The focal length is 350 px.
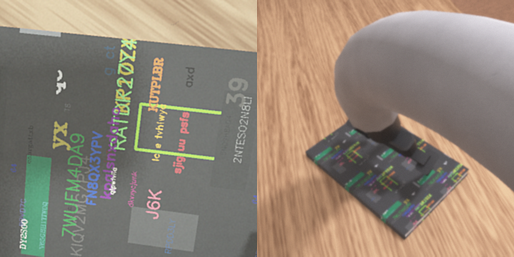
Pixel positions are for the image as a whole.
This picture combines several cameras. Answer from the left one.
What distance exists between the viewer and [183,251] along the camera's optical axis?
119mm

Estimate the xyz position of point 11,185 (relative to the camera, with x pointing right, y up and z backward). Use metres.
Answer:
(-0.040, -0.020, -0.120)

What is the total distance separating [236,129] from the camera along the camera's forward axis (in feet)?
0.366

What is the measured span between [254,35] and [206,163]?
0.152 ft

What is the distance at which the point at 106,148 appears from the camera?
0.115 metres

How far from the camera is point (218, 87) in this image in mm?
110

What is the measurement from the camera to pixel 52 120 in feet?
0.377

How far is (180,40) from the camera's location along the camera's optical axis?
122mm

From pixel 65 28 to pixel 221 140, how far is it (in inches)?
2.59

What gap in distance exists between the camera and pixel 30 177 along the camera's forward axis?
0.389 ft

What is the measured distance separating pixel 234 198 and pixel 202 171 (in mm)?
14

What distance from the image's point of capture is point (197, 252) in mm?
119

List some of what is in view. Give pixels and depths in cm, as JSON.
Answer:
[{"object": "book", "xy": [112, 146], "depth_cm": 11.5}]

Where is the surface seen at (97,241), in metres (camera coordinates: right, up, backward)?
(-0.011, -0.039, -0.121)

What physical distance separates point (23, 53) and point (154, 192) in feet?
0.203
